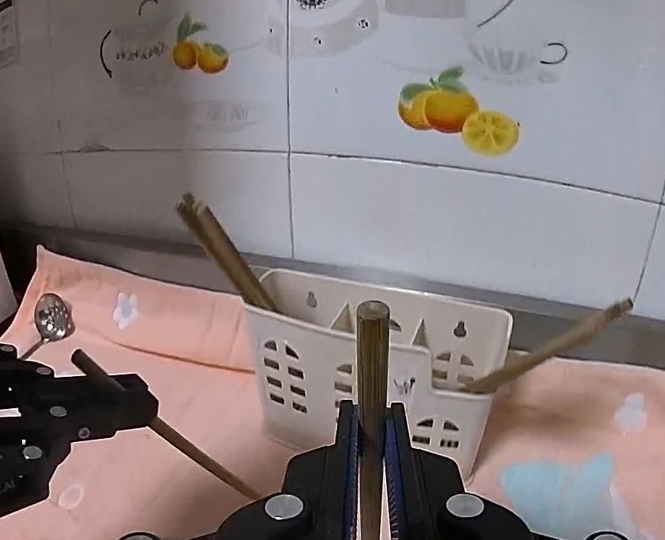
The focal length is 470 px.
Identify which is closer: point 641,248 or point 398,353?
point 398,353

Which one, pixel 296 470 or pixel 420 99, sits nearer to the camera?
pixel 296 470

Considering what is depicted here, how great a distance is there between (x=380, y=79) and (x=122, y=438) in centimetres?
39.7

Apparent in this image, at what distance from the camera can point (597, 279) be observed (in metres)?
0.37

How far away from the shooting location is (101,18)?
420mm

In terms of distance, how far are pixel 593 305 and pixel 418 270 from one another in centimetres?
16.6

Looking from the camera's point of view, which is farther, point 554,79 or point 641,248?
point 641,248

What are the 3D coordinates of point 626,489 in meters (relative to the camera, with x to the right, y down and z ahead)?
(0.257, 0.191, 0.323)

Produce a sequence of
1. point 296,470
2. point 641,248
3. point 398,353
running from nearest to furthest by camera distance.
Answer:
point 296,470 → point 398,353 → point 641,248

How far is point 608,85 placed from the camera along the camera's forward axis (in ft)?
0.98

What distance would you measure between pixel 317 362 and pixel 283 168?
0.19m

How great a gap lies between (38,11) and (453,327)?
0.60 meters

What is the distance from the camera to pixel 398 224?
417 millimetres

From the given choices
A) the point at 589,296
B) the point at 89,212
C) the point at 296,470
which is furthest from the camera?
the point at 89,212

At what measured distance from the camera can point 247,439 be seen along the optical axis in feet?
1.33

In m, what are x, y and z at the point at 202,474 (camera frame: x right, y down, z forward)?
(-0.114, 0.173, 0.367)

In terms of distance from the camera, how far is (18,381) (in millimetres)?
168

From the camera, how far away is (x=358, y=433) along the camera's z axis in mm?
112

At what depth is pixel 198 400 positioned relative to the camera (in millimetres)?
448

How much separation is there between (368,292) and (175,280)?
0.24 metres

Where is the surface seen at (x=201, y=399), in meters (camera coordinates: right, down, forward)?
(-0.133, 0.128, 0.451)

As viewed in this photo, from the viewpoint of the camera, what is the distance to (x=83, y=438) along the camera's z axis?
0.526ft

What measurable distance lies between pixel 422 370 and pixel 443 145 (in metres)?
0.19
